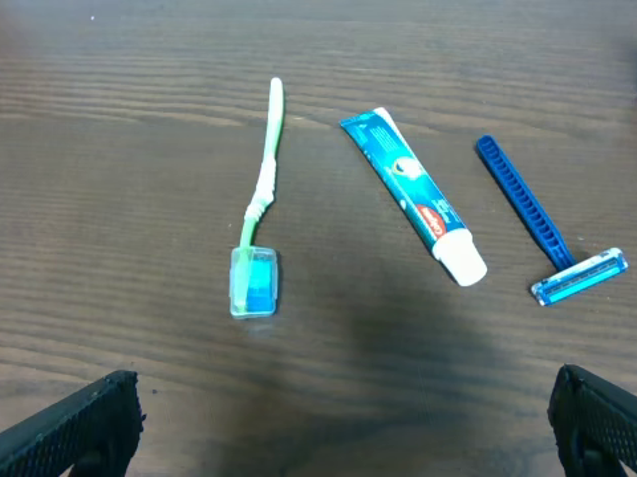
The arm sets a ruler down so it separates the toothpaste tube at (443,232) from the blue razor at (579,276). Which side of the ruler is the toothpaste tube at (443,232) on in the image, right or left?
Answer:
Left
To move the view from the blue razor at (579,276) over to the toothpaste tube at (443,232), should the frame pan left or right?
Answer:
Left
